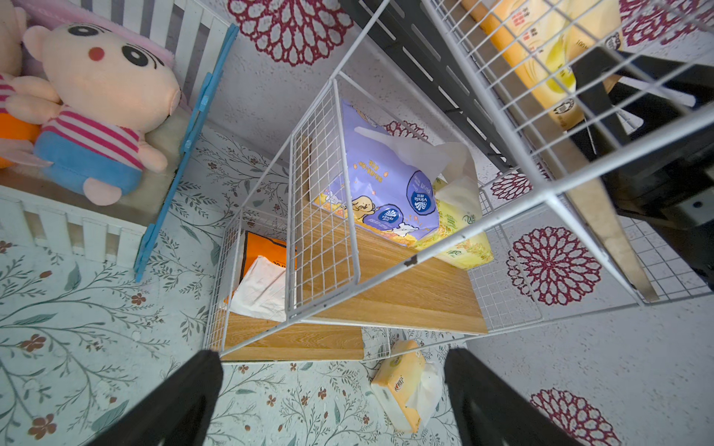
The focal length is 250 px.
(1) How far is the surface at 118,284 from where the picture was taken?
Solution: Its depth is about 12.5 inches.
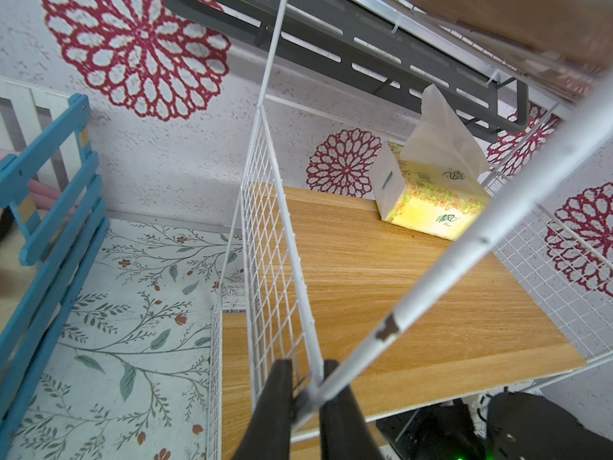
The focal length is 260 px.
(2) How far is the surface at 63,350 from where the picture was taken?
Solution: Its depth is about 12.3 inches.
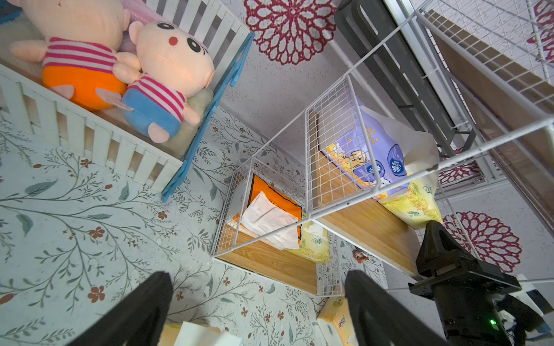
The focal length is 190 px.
(3) How far is the surface at 109,93 from where the picture was taken?
Solution: Its depth is about 10.7 inches.
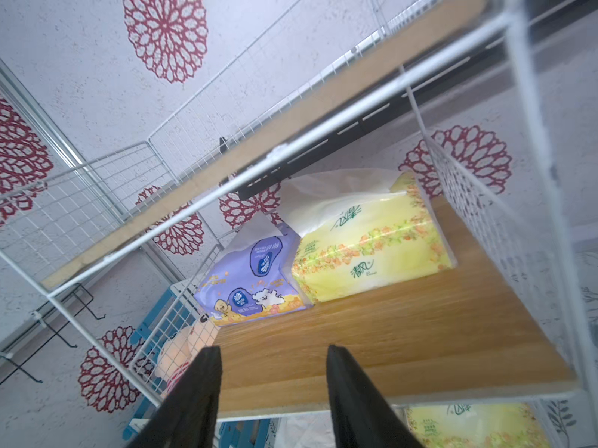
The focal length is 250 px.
(4) How far is the surface at 296,220 from where the picture was taken?
Solution: Its depth is about 10.0 inches.
